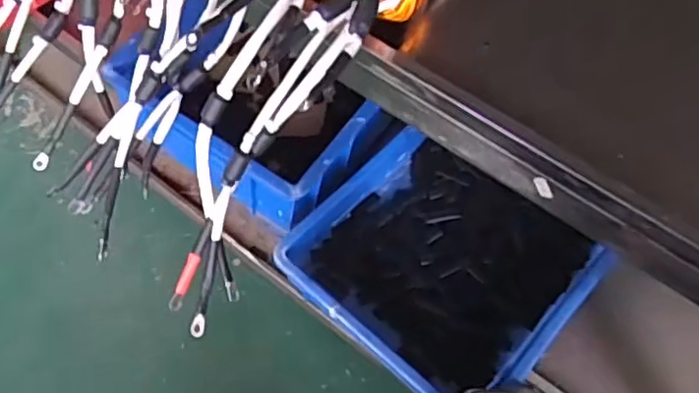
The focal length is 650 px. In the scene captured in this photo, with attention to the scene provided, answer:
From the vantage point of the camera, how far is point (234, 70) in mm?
489

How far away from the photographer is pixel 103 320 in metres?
1.337

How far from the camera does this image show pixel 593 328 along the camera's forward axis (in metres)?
0.864

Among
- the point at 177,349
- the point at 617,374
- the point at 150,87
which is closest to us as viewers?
the point at 150,87

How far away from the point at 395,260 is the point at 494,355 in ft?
0.518

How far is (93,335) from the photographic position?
4.379ft

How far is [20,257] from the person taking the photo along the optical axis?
1361mm

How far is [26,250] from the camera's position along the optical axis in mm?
1366

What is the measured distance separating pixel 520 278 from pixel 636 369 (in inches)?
6.78

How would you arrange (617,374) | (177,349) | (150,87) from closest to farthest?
(150,87)
(617,374)
(177,349)

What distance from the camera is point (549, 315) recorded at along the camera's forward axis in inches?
32.19

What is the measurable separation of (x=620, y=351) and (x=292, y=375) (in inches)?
25.82

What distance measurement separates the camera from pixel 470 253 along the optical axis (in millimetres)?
866

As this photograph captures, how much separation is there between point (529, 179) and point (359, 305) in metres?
0.362

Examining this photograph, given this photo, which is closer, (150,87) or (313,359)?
(150,87)

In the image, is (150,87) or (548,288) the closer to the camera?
(150,87)

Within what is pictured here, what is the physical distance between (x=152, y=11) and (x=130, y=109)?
8.8cm

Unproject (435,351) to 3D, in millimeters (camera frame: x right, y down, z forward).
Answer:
(97, 187, 816)

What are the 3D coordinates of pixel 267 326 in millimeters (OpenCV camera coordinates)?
(-175, 272, 1350)

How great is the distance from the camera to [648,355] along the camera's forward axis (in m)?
0.878

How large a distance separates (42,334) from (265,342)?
0.495m

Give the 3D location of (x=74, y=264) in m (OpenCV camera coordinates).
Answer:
(-0.609, 0.152, 1.359)
